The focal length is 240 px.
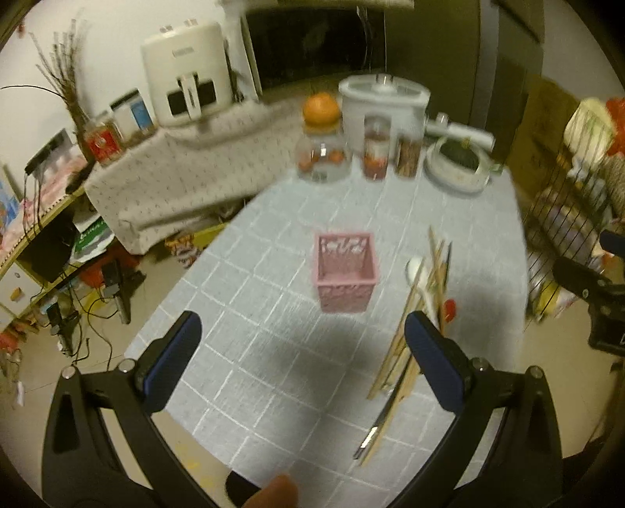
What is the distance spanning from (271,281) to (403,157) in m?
0.39

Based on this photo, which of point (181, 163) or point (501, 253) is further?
point (181, 163)

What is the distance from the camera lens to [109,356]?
0.56 m

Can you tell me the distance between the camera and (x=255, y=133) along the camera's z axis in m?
0.64

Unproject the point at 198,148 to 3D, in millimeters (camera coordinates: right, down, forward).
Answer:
(-289, -273, 590)

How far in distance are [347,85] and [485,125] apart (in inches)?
19.47

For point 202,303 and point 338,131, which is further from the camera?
point 338,131

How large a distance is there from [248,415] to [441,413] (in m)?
0.26

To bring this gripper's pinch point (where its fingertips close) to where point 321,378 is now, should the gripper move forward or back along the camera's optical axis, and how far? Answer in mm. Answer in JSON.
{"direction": "forward", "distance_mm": 156}

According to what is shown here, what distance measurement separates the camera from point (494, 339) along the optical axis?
26.7 centimetres

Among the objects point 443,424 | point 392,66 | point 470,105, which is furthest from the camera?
point 392,66

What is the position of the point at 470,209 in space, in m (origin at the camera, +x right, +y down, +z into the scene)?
(0.375, -0.082, 0.436)

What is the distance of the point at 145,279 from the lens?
749mm

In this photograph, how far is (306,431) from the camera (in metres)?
0.24

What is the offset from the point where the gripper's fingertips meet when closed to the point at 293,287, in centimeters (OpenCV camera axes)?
(-1.3, 3.1, 24.8)

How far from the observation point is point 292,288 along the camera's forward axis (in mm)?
377

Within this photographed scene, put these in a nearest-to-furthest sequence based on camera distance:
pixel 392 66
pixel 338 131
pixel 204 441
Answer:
pixel 204 441 < pixel 338 131 < pixel 392 66

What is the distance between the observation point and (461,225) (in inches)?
16.25

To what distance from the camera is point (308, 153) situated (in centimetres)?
50.1

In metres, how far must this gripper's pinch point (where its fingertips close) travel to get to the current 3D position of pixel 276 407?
0.23

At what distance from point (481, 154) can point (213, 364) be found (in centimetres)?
70.9

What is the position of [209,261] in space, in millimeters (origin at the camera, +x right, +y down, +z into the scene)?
(-174, 28, 430)

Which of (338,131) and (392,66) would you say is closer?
(338,131)

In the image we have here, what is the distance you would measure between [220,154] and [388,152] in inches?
18.12

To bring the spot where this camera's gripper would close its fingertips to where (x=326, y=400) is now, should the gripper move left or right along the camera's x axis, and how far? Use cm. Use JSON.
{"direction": "right", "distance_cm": 3.2}

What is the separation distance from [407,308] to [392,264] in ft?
0.28

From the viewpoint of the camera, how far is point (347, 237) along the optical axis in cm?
30.9
